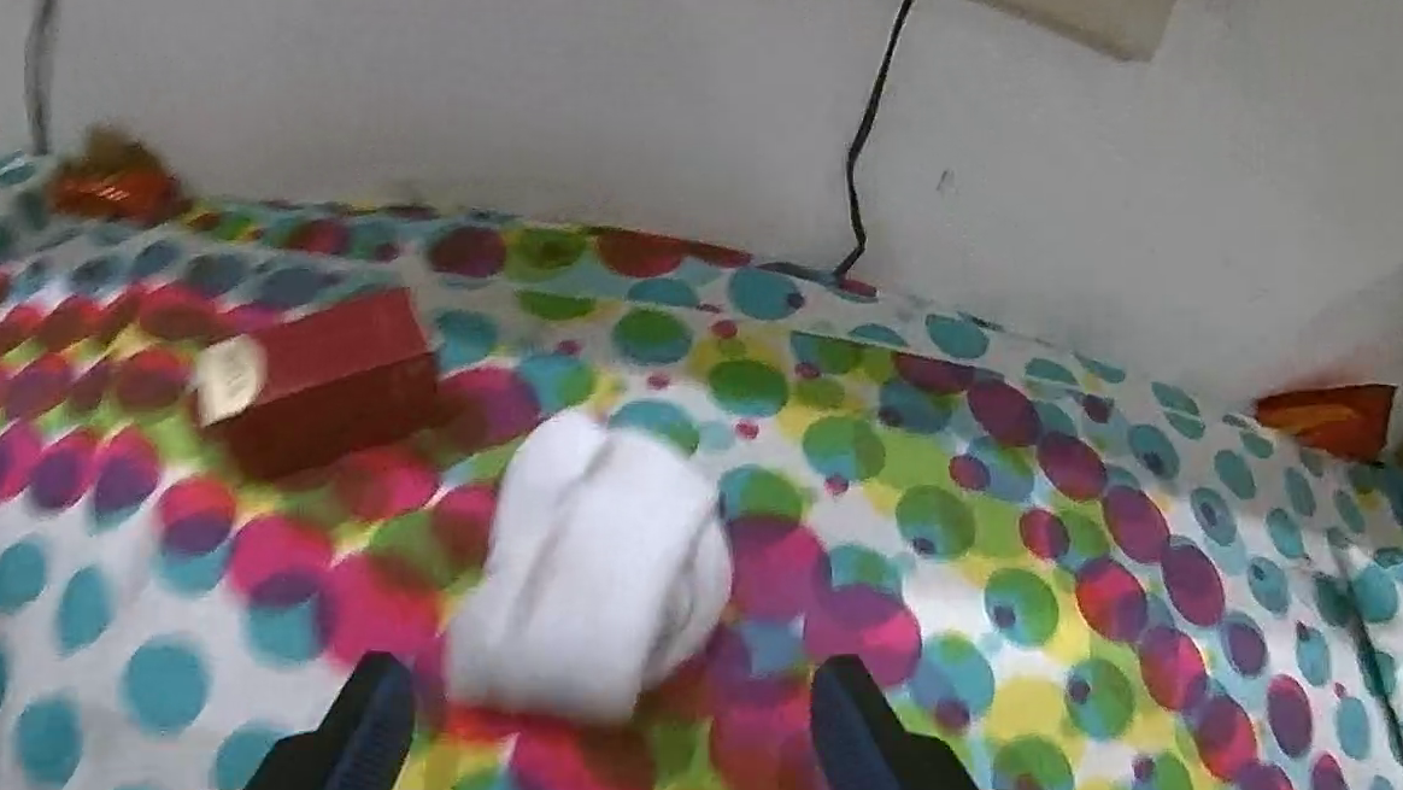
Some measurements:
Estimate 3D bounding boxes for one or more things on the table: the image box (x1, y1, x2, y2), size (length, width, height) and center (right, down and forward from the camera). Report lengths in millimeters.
- white cloth roll: [447, 410, 730, 722]; [52, 46, 47]; [-20, 42, 142] mm
- dark red box: [192, 289, 438, 481]; [62, 31, 28]; [-102, -1, 179] mm

